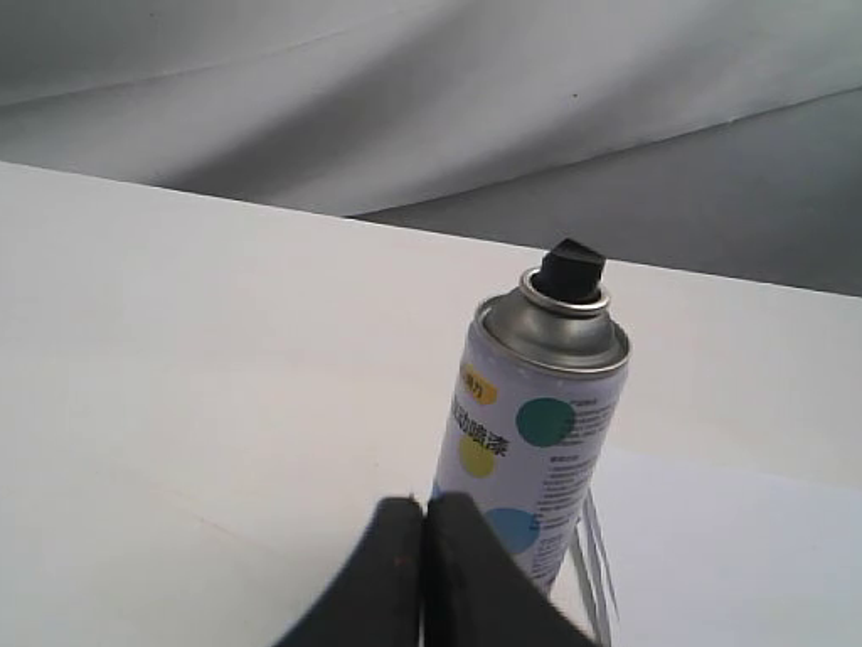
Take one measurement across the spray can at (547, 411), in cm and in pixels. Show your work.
Physical size ≈ 4.6 cm
Opposite edges: (456, 381), (605, 431)
Size in pixels = √((605 − 456)² + (431 − 381)²) = 157 px
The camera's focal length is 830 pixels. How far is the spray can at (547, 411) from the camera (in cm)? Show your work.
Depth = focal length × physical size ÷ size in pixels = 830 × 4.6 ÷ 157 = 24.3 cm
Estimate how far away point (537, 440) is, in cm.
23.8
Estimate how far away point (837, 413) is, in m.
0.525
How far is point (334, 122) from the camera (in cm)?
81.5
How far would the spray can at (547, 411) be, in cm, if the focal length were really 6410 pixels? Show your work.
Depth = focal length × physical size ÷ size in pixels = 6410 × 4.6 ÷ 157 = 187.8 cm
